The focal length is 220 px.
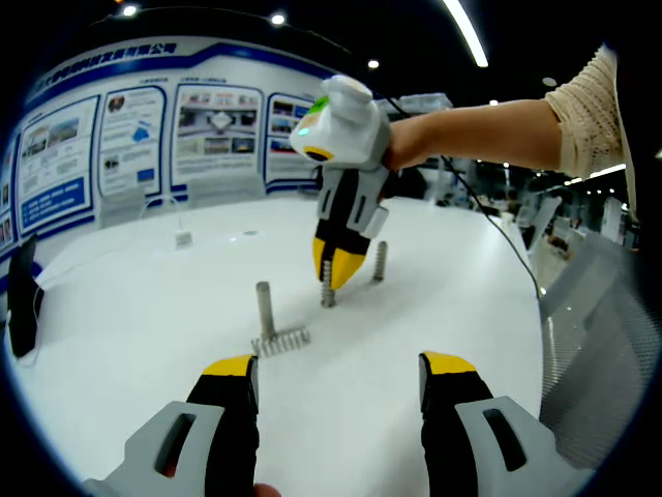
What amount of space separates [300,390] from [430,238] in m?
0.53

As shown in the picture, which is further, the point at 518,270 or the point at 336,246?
the point at 518,270

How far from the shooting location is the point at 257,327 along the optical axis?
20.2 cm

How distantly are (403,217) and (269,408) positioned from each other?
31.69 inches

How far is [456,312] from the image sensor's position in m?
0.24

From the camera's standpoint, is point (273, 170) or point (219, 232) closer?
point (219, 232)

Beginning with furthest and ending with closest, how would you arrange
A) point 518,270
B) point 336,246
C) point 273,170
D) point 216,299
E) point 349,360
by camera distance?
1. point 273,170
2. point 518,270
3. point 216,299
4. point 336,246
5. point 349,360

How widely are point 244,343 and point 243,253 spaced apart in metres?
0.24

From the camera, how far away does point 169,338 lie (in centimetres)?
16.2

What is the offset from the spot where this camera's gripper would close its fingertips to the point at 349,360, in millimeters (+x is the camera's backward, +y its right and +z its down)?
(-56, 9, 33)

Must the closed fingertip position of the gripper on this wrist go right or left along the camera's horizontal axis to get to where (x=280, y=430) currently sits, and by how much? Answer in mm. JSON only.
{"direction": "left", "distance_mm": 38}

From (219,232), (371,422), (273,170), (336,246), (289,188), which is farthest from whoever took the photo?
(289,188)

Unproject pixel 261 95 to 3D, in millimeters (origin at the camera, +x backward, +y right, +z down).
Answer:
(-1745, -759, -1633)

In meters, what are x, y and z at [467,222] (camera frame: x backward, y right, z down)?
(-0.894, 0.624, -0.150)

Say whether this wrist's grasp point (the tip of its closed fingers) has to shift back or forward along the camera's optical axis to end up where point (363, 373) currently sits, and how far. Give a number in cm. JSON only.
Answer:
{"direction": "forward", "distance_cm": 4.3}

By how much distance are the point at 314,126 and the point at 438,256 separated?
1.240 feet

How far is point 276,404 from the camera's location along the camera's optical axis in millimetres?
125

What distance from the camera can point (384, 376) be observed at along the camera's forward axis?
155 mm

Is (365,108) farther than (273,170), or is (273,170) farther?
(273,170)

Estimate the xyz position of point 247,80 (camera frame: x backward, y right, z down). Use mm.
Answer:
(-1573, -880, -1756)

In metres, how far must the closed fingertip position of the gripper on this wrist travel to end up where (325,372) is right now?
0.06

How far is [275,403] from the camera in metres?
0.12

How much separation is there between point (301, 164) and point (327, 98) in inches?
95.57

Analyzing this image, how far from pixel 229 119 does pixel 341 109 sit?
2.16 metres

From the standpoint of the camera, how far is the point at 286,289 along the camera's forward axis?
278 millimetres

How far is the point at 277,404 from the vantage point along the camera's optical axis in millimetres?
125

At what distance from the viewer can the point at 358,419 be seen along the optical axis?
0.384ft
